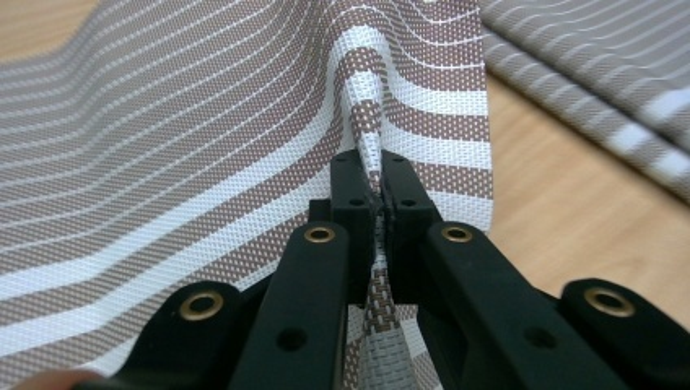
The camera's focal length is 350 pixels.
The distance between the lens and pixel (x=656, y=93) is 194 mm.
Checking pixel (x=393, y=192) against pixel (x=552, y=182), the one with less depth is pixel (x=393, y=192).
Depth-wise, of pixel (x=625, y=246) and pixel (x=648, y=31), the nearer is pixel (x=625, y=246).
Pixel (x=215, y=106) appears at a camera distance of 202 mm.
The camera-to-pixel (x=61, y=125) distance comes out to 213 mm.
